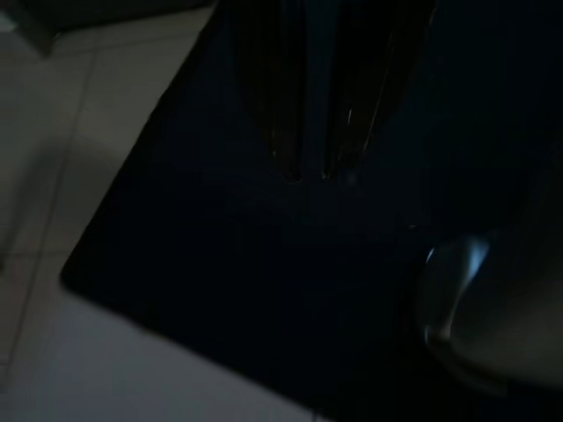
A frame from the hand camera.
hey which is further back, point (280, 157) or point (286, 403)
Answer in a sentence.
Seen from the camera, of point (280, 157) and point (286, 403) the further one is point (286, 403).
What's farther from the viewpoint: point (267, 84) or point (62, 200)? Answer in a sentence.
Of point (267, 84) and point (62, 200), the one with the larger depth is point (62, 200).
From where this photo was taken, how far away is point (179, 401)? Answer in a sentence.
Along the camera's viewing axis, point (179, 401) is 54.9 cm out.
